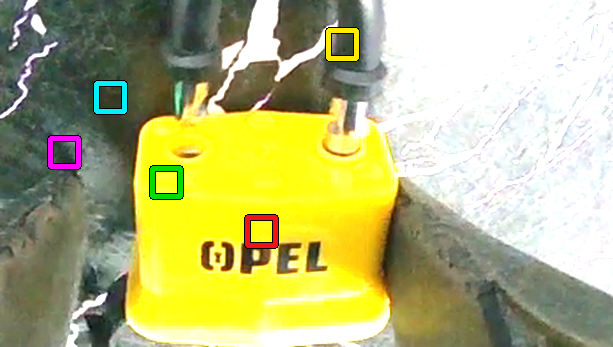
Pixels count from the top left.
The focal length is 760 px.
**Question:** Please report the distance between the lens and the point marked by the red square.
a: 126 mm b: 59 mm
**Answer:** a

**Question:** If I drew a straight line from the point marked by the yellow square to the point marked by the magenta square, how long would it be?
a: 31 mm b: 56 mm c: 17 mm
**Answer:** b

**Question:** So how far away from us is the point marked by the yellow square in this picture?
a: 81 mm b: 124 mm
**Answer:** b

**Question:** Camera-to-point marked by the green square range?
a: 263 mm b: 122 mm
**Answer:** b

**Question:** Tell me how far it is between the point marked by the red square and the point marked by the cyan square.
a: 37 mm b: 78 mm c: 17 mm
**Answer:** a

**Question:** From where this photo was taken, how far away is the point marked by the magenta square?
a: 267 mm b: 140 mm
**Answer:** b

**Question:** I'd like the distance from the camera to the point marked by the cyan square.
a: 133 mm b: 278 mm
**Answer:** a

